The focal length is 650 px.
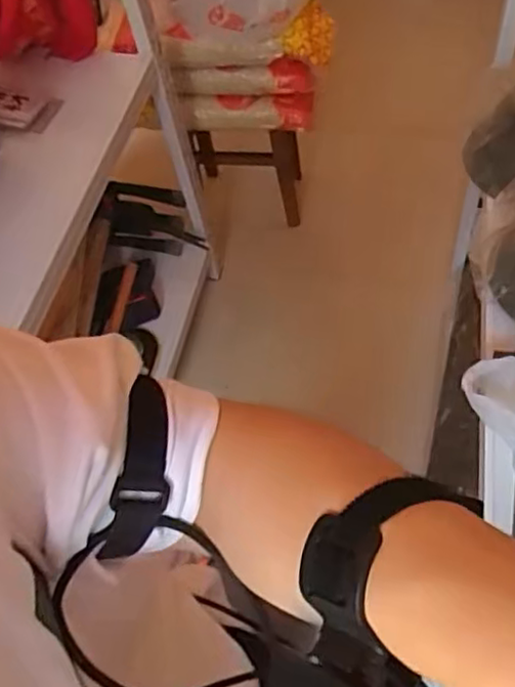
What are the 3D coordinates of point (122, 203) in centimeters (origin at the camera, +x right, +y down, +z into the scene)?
(-32.0, -34.5, 156.4)

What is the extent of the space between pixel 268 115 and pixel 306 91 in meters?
0.10

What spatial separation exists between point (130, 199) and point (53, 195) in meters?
0.52

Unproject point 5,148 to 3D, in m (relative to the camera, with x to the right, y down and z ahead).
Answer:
(-0.406, -0.322, 1.065)

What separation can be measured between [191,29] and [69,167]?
43.4cm

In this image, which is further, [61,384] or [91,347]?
[91,347]

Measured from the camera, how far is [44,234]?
1.04m

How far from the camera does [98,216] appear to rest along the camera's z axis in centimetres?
150.5

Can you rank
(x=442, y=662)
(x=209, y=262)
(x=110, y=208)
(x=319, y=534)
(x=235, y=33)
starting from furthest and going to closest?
(x=209, y=262) > (x=110, y=208) > (x=235, y=33) > (x=319, y=534) > (x=442, y=662)

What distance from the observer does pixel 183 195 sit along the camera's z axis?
1521 millimetres

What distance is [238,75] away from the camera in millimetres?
1356

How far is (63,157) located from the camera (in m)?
1.08

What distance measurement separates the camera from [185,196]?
1.52 m

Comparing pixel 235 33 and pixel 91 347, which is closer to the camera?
pixel 91 347

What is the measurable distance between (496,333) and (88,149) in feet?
2.38

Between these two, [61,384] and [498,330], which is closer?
[61,384]

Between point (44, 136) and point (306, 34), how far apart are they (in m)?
0.56

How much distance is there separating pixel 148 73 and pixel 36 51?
20.3cm

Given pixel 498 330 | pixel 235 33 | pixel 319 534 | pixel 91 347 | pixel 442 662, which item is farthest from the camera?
pixel 235 33

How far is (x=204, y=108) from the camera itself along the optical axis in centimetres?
143.1

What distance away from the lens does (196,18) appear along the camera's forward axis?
1.24m

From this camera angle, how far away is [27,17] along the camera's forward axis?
111.4 cm

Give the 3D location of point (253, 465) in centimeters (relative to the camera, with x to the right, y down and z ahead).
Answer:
(-0.1, 6.1, 35.7)
